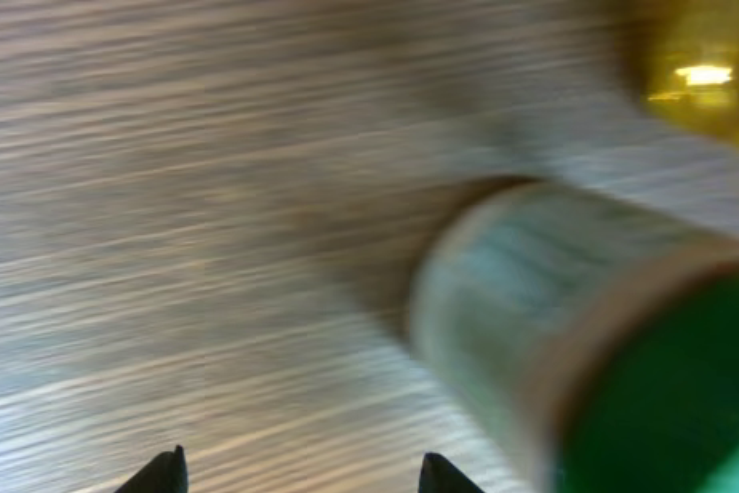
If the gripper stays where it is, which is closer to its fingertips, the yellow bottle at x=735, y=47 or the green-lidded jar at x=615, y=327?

the green-lidded jar

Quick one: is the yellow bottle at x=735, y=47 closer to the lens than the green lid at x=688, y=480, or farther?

farther

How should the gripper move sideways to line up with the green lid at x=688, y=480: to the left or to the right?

right

